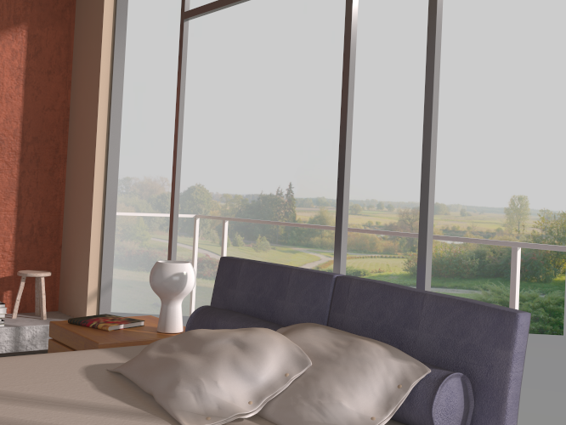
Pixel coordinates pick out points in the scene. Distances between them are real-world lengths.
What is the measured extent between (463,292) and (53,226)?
58.4 ft

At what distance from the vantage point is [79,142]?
587 cm

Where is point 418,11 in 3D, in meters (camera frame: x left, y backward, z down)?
(-4.05, -22.17, -6.01)

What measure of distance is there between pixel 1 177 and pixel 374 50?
17787 millimetres

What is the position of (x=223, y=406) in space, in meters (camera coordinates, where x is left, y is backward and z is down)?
(0.17, -2.28, 0.58)

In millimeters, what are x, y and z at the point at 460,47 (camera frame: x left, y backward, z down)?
(-5283, -22100, -4926)

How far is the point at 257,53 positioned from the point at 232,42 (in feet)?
2.67

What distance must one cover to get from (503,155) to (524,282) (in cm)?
379

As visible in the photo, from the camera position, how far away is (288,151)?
73.7ft

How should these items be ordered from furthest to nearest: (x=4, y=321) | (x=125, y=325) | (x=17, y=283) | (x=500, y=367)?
(x=17, y=283), (x=4, y=321), (x=125, y=325), (x=500, y=367)

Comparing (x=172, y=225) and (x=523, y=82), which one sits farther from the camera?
(x=523, y=82)

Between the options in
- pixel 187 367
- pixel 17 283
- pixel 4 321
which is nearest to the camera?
pixel 187 367

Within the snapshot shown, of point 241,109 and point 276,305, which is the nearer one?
point 276,305

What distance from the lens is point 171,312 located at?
368 cm

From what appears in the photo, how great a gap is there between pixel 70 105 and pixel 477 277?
58.9 feet

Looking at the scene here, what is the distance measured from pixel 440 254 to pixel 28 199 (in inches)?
695

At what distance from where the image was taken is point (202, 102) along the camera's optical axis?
2260 cm

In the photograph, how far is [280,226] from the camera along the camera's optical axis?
22496mm

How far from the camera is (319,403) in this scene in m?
2.21

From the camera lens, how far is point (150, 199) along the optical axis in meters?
22.7

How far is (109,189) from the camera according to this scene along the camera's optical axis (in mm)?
5649

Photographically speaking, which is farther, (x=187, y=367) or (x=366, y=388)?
(x=187, y=367)

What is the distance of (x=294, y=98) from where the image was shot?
2243cm
